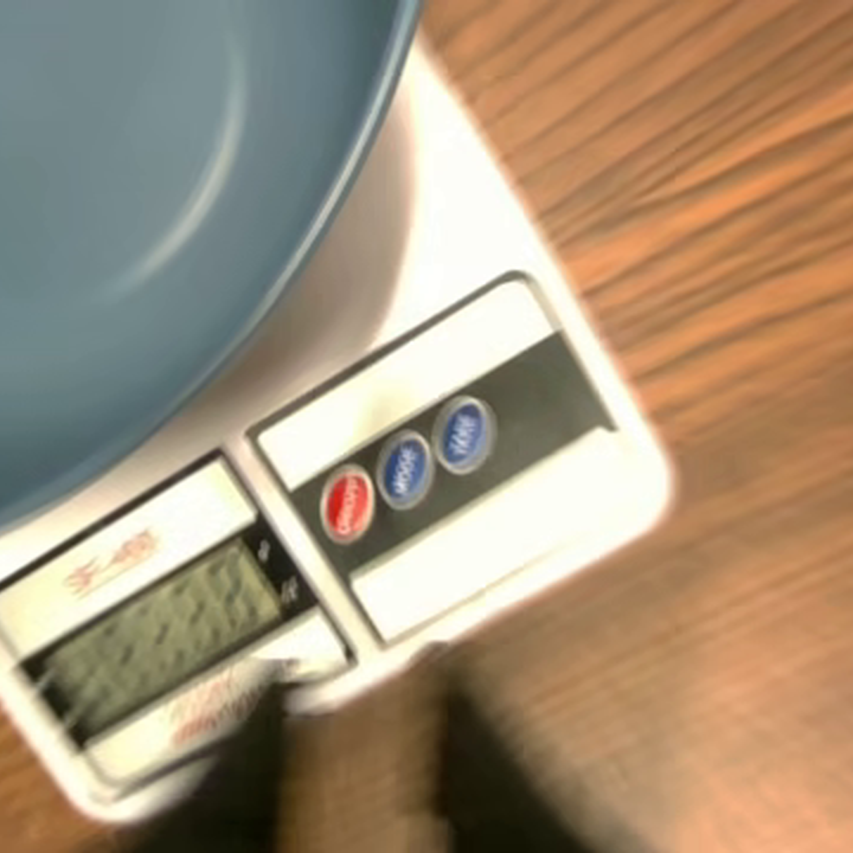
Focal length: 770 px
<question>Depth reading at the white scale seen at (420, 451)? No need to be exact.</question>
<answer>16 centimetres</answer>
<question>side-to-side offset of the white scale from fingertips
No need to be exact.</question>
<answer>right by 1 centimetre</answer>
